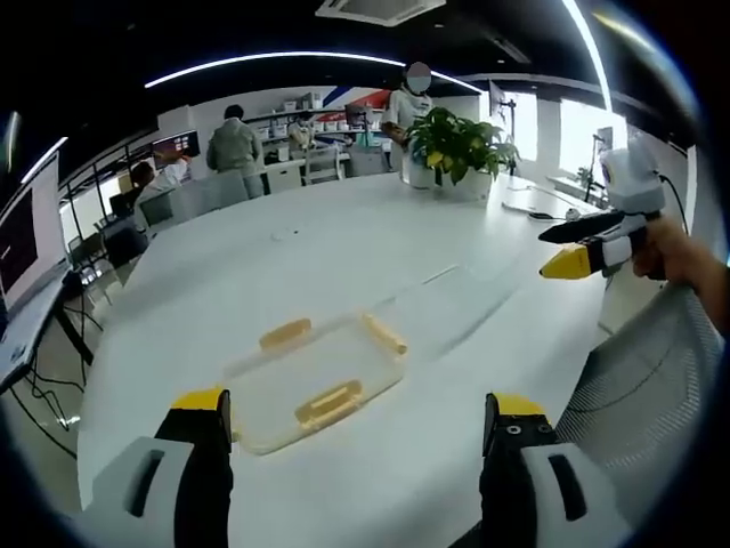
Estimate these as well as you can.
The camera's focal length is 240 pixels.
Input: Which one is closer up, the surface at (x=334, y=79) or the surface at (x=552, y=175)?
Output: The surface at (x=552, y=175)
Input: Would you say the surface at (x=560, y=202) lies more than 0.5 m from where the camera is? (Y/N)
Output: Y
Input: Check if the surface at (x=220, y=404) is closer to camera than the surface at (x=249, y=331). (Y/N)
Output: Y
